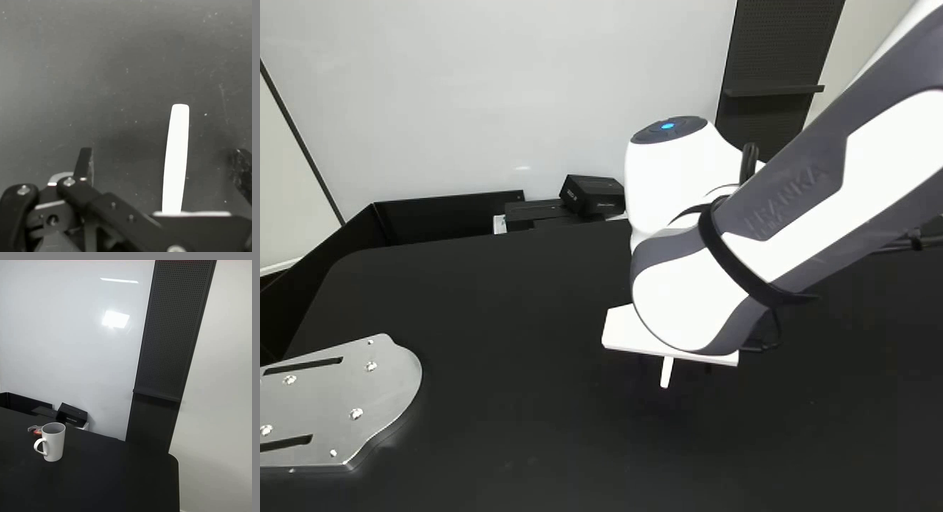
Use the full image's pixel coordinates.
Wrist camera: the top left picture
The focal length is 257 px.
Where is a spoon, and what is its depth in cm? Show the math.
Pixel: (177, 159)
Opposite edges: (165, 158), (187, 159)
Span in pixels = √((187 - 165)² + (159 - 158)²) = 22 px
True span ≈ 1.4 cm
Distance = focal length · true span / span in pixels = 257 · 1.4 / 22 = 16.4 cm
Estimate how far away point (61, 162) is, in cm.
18.4
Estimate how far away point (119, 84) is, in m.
0.16
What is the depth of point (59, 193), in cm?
11.1
